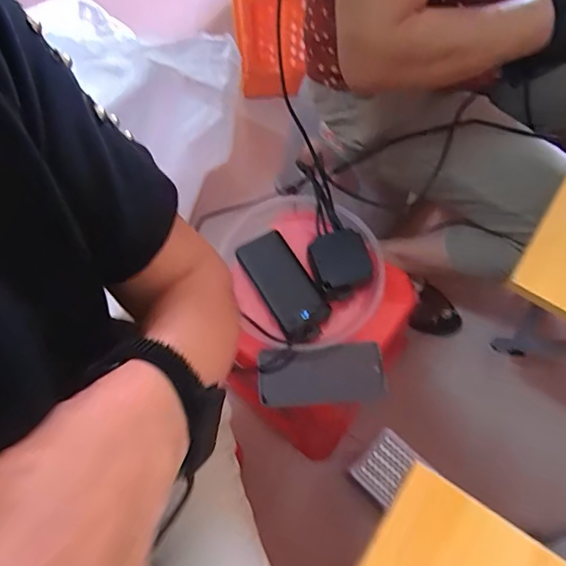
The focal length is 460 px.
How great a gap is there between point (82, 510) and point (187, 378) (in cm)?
8.3

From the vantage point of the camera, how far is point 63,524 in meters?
0.12

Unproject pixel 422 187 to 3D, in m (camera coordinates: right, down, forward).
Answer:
(0.201, -0.137, 0.670)

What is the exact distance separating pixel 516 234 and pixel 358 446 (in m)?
0.46

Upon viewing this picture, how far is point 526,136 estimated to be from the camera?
22.99 inches

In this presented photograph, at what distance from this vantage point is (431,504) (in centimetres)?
34.7

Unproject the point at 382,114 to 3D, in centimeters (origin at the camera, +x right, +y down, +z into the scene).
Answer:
(13.3, -22.5, 62.1)

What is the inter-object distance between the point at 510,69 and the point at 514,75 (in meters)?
0.01

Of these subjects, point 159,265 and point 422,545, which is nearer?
point 159,265

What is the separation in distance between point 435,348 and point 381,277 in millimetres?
380

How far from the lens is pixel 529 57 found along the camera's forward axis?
49.0cm

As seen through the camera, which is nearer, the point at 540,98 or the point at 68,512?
the point at 68,512

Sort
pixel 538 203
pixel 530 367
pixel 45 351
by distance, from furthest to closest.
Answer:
pixel 530 367 > pixel 538 203 > pixel 45 351

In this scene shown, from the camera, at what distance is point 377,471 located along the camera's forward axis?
2.446 feet

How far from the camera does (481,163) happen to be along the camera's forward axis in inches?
23.47

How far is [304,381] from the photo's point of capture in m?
0.62

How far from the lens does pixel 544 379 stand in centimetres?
87.2

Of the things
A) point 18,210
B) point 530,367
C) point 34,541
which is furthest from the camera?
point 530,367

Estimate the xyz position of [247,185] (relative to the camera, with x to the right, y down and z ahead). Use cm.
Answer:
(-8.6, -23.7, 113.4)

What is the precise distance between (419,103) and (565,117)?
0.28 metres

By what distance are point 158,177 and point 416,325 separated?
75.1cm

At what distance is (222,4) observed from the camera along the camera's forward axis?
151.3cm

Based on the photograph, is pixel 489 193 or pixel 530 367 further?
pixel 530 367
